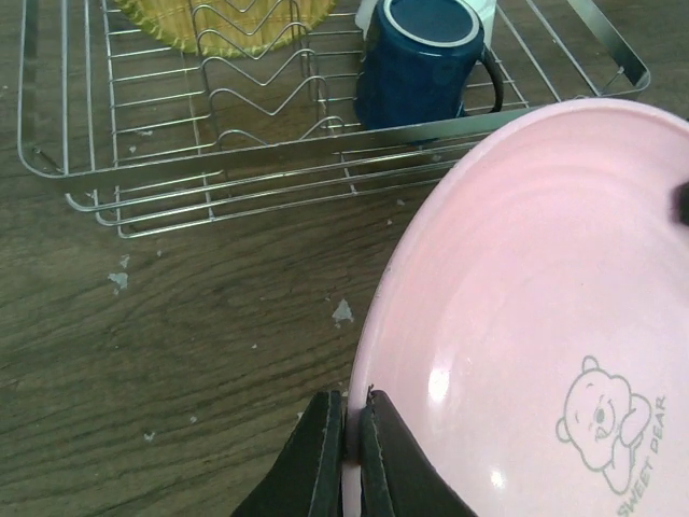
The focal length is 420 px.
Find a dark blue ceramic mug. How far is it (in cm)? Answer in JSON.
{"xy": [424, 43], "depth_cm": 28.2}
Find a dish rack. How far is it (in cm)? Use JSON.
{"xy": [156, 139], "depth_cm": 36.2}
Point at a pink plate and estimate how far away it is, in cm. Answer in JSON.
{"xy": [524, 339], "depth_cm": 13.6}
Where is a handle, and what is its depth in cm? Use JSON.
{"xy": [487, 58], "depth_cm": 31.0}
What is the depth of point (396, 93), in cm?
31.2
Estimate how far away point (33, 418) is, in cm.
25.8
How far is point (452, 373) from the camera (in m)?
0.128
